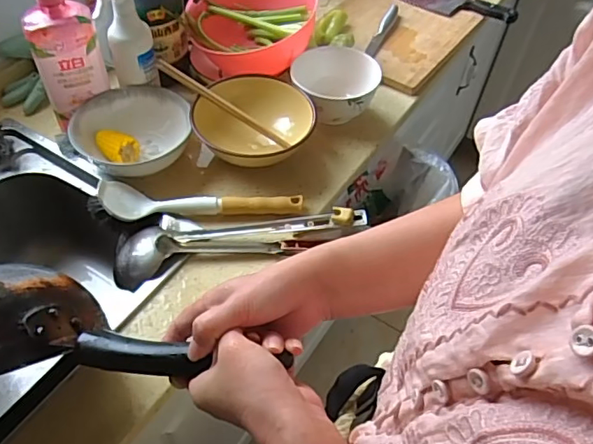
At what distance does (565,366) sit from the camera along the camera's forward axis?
7.14 inches

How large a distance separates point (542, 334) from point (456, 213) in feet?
0.726

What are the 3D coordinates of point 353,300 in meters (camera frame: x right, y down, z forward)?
(0.044, 0.062, 0.415)

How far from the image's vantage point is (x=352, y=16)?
1.036 meters

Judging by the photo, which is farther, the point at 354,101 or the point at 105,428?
the point at 354,101

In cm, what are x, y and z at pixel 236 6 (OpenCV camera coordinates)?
(-10.3, -36.7, 91.0)

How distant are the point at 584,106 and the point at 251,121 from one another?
0.561m

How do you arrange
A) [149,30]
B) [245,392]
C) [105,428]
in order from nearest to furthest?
[245,392]
[105,428]
[149,30]

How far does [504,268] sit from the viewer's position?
245mm

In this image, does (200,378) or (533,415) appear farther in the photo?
(200,378)

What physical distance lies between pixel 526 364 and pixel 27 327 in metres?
0.380

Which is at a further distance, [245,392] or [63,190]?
[63,190]

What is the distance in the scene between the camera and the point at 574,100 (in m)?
0.274

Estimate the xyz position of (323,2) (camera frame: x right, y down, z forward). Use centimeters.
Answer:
(5.3, -44.5, 108.9)

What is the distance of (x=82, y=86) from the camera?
757 millimetres

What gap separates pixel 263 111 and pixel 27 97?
14.94 inches

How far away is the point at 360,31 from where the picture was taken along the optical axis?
1016 mm

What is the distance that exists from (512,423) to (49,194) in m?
0.752

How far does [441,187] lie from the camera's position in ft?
2.997

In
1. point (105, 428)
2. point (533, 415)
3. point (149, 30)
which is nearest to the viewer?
point (533, 415)

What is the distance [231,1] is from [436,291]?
0.770 meters

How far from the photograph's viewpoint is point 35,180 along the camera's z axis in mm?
777

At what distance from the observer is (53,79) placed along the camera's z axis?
733 mm
